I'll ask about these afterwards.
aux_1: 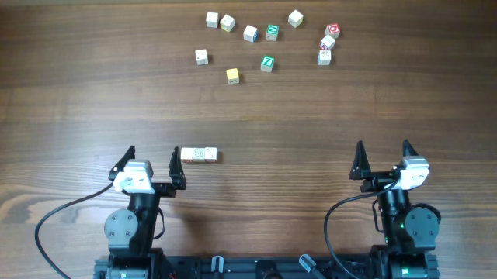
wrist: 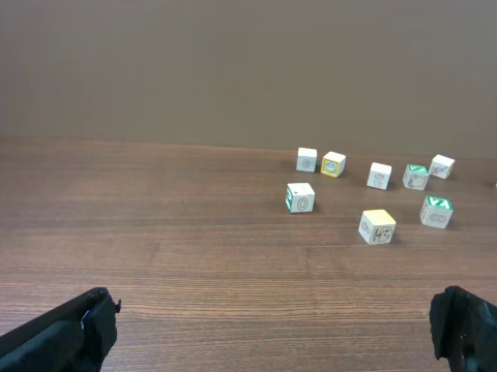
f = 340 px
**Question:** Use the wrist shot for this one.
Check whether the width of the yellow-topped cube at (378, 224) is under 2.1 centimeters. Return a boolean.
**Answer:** false

